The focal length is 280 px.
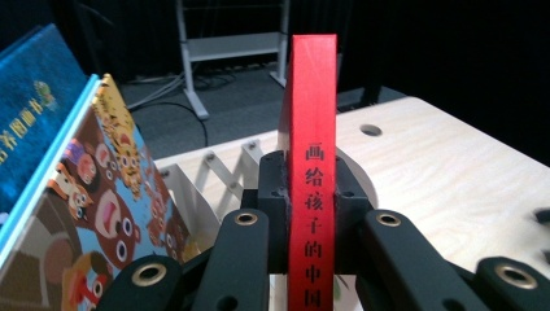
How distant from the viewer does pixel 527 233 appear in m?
0.44

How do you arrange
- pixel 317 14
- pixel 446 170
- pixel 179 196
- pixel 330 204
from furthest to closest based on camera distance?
pixel 317 14 → pixel 446 170 → pixel 179 196 → pixel 330 204

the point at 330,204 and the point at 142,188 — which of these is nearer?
the point at 330,204

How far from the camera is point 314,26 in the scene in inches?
101.62

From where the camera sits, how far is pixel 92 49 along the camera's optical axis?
1.23 meters

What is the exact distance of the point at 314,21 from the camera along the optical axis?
2.55m

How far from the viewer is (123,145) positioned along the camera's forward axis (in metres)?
0.20

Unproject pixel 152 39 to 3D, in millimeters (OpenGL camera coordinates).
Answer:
(-892, 846, -2037)

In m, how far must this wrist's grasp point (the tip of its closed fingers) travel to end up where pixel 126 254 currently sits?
0.13

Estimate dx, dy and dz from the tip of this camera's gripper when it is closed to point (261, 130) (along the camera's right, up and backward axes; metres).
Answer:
(-0.097, 0.171, -1.698)

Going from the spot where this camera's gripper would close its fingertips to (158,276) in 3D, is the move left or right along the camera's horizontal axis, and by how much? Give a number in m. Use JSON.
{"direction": "left", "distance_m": 0.033}

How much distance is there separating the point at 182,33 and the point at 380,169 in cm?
156.6

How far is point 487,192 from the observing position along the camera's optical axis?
505 millimetres

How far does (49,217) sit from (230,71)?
2533 millimetres

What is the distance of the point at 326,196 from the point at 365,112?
0.68m

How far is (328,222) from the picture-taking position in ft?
0.25

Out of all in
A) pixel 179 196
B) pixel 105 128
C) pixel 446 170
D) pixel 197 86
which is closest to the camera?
pixel 105 128

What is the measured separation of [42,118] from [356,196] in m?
0.16

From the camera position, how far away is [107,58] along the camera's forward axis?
6.283ft

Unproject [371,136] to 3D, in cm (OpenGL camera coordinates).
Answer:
(21.5, 4.2, -62.5)

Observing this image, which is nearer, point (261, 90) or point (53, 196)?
point (53, 196)

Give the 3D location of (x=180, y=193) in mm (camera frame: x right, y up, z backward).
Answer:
(-100, -40, -299)

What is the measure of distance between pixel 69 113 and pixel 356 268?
0.18 m

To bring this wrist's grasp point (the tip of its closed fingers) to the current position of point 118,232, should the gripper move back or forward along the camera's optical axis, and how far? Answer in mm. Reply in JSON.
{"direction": "forward", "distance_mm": 53}

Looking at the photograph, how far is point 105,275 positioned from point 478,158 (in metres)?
0.68

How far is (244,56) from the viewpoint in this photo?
100.53 inches
